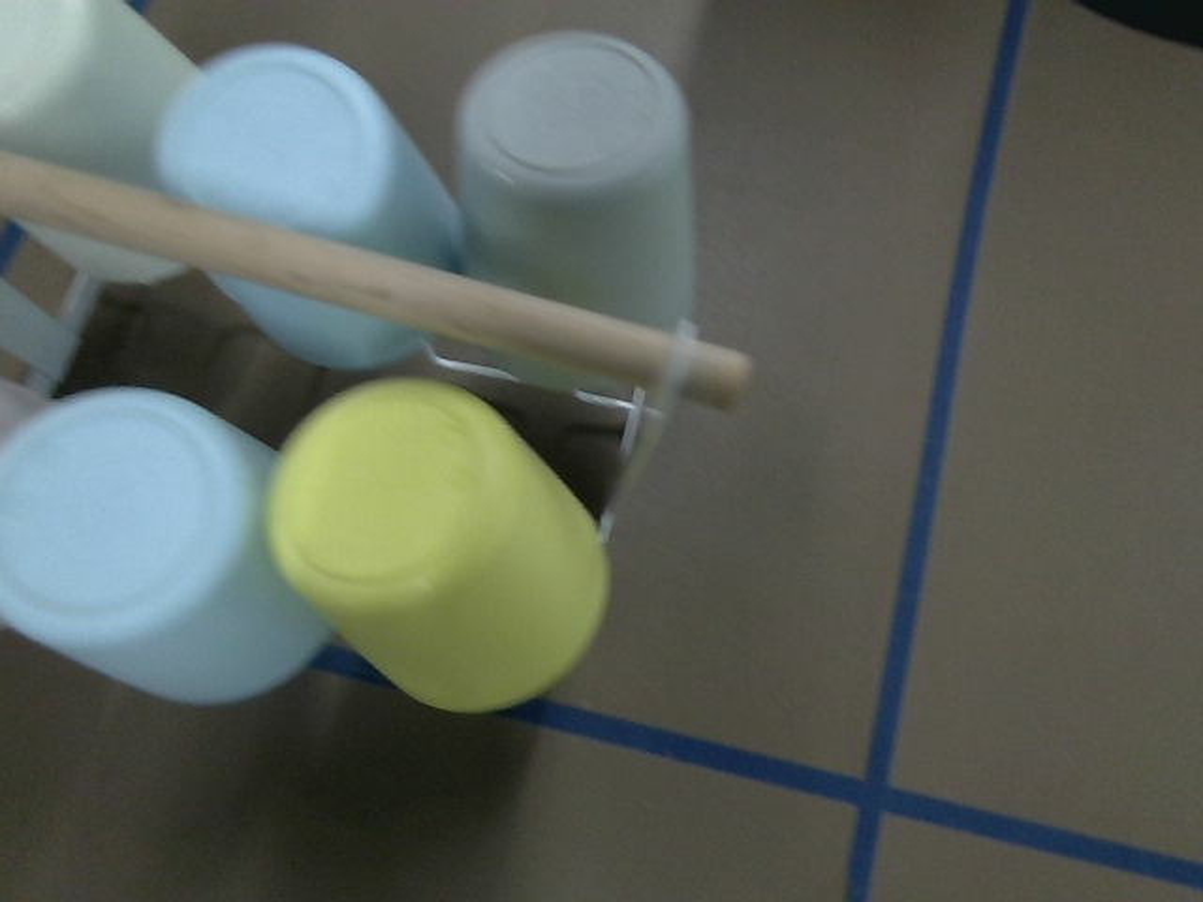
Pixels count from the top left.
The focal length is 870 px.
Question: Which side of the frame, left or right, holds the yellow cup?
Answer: Left

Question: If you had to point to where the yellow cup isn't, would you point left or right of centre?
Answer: Right

